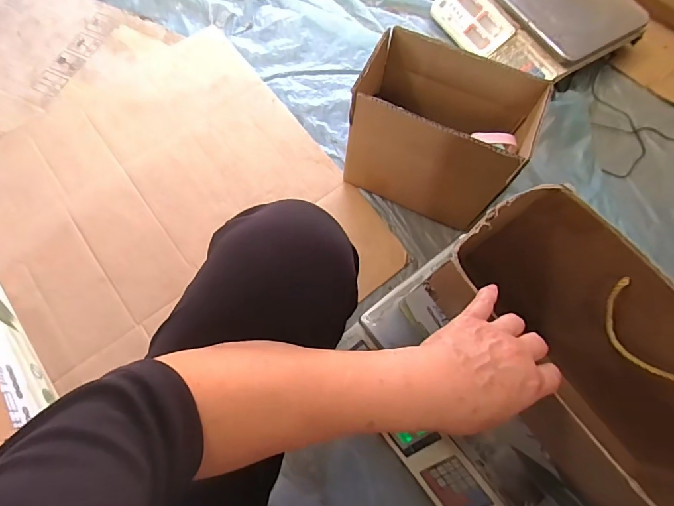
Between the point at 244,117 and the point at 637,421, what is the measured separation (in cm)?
81.8

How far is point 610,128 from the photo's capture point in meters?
0.96

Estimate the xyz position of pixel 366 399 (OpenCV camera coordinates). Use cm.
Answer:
(1.8, 9.3, 27.3)

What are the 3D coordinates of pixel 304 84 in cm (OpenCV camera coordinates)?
(-7.5, -37.7, 90.5)

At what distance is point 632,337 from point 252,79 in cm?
81.1

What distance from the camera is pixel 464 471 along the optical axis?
0.62 m

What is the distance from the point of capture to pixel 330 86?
90.6 centimetres

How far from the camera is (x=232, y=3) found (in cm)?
94.4

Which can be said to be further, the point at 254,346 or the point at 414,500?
the point at 414,500

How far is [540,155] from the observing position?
0.87m

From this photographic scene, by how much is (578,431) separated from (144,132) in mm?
857

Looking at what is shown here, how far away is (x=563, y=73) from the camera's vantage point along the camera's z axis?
2.859 feet

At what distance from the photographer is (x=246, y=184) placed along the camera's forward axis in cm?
81.0

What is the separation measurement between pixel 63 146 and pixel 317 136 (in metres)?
0.53

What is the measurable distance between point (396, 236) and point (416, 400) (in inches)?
21.17

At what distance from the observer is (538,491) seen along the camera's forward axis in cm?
59.7

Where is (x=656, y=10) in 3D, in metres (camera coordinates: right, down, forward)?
(0.744, -0.570, 1.001)

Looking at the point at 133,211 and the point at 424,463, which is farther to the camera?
the point at 133,211

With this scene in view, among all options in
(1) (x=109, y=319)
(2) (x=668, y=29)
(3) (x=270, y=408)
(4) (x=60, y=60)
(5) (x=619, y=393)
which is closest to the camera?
(3) (x=270, y=408)

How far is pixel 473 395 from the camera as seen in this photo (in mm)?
291

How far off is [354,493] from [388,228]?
443mm

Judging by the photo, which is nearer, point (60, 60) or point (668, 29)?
point (60, 60)

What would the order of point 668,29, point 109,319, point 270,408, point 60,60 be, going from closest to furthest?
1. point 270,408
2. point 109,319
3. point 60,60
4. point 668,29
